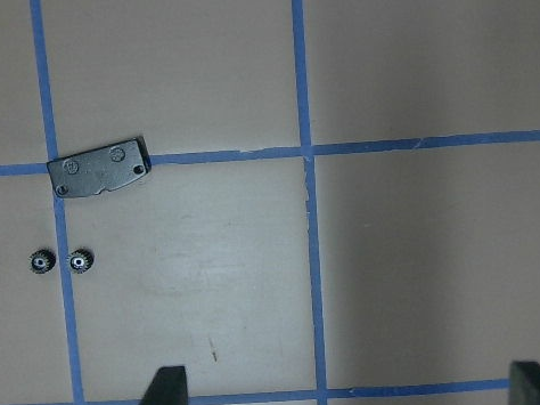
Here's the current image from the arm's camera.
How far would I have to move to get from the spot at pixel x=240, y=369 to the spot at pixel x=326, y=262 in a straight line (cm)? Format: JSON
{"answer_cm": 13.5}
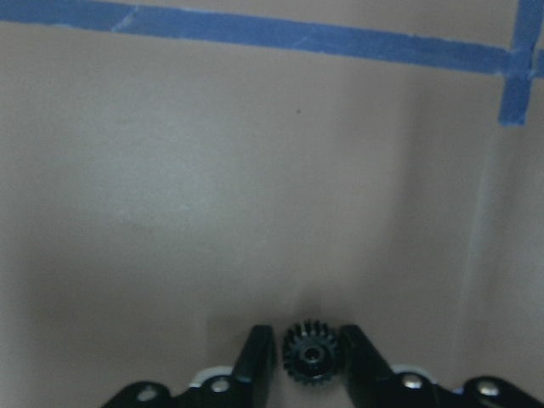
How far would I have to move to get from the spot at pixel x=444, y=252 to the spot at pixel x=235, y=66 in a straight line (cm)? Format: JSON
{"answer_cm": 10.3}
